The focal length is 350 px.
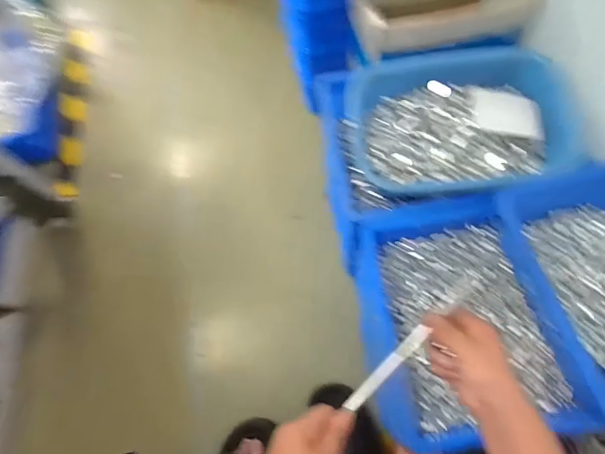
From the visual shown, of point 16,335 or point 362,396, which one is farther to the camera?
point 16,335

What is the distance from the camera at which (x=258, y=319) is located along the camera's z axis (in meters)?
0.944

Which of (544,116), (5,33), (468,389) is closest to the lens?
(468,389)

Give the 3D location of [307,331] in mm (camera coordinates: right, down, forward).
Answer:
(16, 271, 917)

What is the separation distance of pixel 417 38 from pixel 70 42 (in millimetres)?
1150

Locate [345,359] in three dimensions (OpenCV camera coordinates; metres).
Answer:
(0.105, 0.320, 0.847)

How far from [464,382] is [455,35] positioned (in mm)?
539

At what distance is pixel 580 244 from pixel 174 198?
0.859 meters

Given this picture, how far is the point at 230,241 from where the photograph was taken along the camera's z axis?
96.5 centimetres

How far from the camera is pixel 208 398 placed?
87.4 cm

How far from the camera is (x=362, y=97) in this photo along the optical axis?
603 millimetres

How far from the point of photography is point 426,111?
62.5cm

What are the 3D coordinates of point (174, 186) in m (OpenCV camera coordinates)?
(-0.327, -0.105, 0.945)

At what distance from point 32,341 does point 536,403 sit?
0.898m

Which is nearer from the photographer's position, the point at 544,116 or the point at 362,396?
the point at 362,396

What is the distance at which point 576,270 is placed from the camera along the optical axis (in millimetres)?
454

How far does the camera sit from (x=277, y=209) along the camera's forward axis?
99.4 cm

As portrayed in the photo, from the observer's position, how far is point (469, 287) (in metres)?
0.535

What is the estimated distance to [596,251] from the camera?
44.9 centimetres

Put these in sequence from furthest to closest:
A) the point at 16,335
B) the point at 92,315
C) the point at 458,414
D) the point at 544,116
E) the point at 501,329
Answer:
1. the point at 92,315
2. the point at 16,335
3. the point at 544,116
4. the point at 501,329
5. the point at 458,414

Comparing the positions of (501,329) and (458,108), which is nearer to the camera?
(501,329)

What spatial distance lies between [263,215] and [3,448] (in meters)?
0.674

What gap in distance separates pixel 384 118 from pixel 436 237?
23.6 cm
